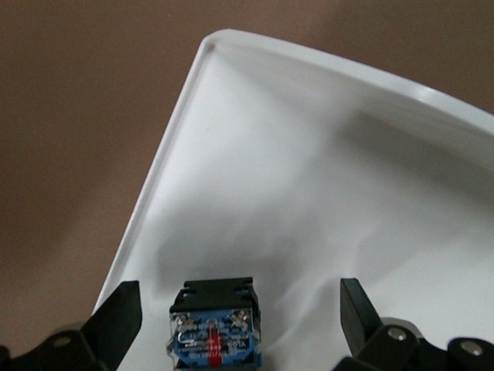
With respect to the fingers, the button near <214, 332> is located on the left.
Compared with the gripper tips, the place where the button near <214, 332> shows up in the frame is lower.
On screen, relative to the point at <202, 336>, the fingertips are higher.
